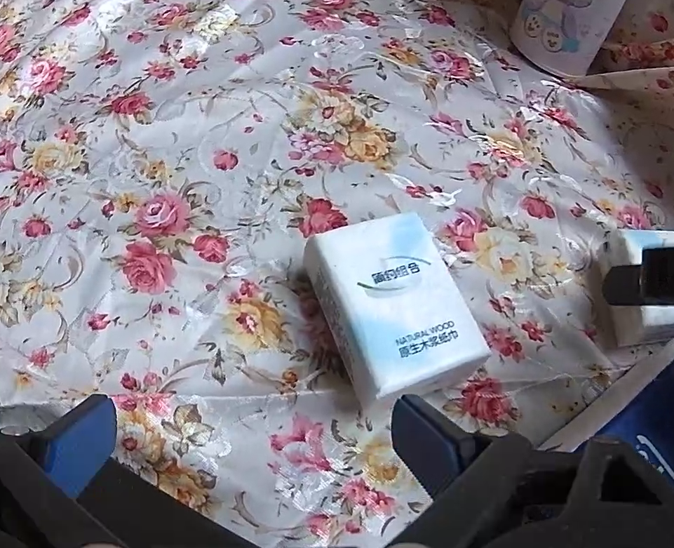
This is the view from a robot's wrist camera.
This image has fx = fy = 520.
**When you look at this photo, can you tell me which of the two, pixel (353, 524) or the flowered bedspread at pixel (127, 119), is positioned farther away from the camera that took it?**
The flowered bedspread at pixel (127, 119)

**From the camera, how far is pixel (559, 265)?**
0.247 metres

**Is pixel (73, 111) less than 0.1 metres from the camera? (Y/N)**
N

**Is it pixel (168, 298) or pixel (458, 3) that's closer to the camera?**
Pixel (168, 298)

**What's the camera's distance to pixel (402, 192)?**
0.257 metres

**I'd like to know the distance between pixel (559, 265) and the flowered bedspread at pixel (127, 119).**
0.238 metres

